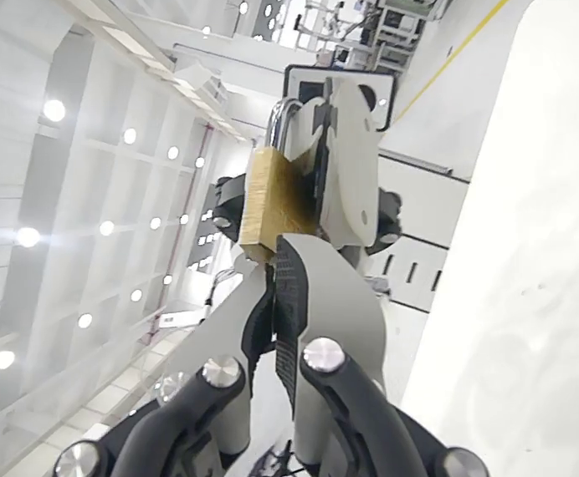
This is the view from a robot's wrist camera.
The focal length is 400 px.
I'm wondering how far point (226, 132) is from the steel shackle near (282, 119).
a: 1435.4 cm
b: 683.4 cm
b

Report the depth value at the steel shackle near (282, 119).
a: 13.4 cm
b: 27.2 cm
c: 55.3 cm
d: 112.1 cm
a

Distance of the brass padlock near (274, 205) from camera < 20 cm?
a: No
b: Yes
b

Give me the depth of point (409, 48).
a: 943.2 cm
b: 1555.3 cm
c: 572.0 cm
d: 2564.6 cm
c

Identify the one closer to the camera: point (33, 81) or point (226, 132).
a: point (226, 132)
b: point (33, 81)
b

